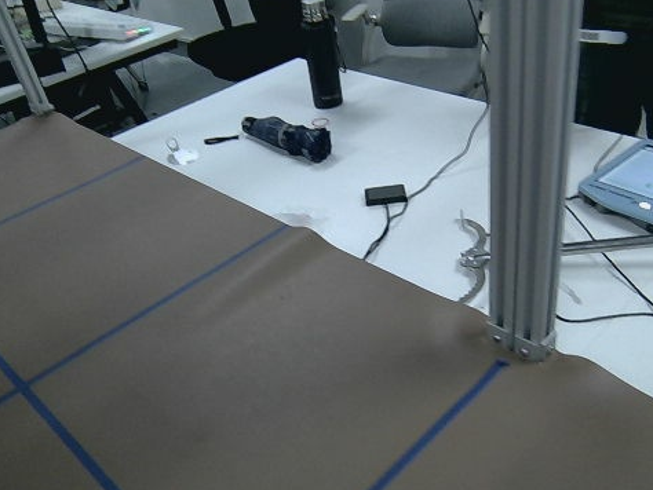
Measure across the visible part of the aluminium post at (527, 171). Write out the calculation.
Physical size ≈ 6.2 cm
Endpoints: (491, 169), (565, 174)
Apparent size = √((565 − 491)² + (174 − 169)²) = 74 px
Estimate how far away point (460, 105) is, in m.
1.41
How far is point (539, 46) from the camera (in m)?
0.47
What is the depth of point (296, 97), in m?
1.55
